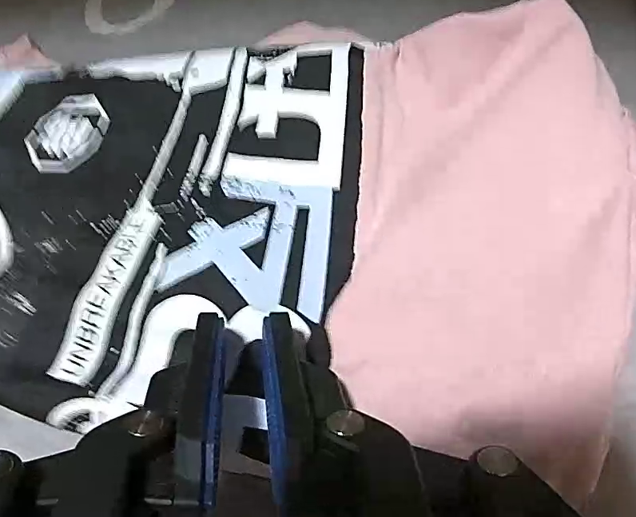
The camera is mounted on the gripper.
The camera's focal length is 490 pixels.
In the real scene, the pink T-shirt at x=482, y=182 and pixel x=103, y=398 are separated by 12.4 centimeters, point to point.
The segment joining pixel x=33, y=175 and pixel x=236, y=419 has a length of 13.2 centimeters.
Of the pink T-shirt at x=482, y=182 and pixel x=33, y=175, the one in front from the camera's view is the pink T-shirt at x=482, y=182.
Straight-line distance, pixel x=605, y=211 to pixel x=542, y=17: 7.7 centimeters.
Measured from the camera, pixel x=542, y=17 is 15.4 centimeters away.
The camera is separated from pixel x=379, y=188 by 15.0 centimeters.
